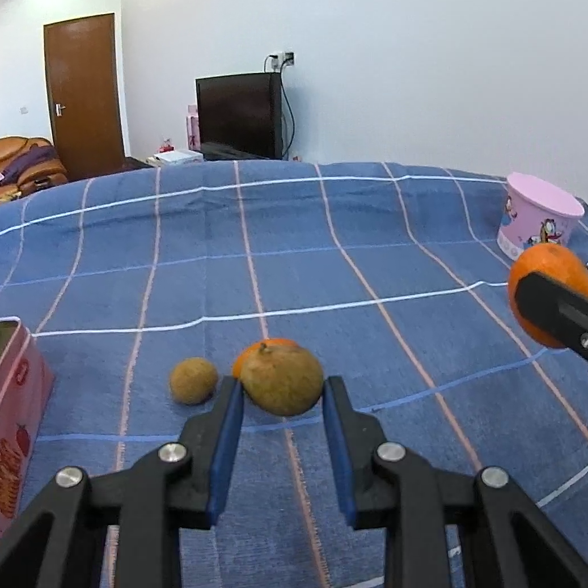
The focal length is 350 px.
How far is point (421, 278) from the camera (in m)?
0.287
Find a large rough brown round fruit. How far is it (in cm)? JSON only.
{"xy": [284, 378], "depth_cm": 11.2}
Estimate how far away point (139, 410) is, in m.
0.174
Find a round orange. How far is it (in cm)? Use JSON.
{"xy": [551, 261], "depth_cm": 10.3}
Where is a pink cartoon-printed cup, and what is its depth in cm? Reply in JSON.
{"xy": [539, 212], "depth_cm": 27.4}
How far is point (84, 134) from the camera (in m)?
3.257
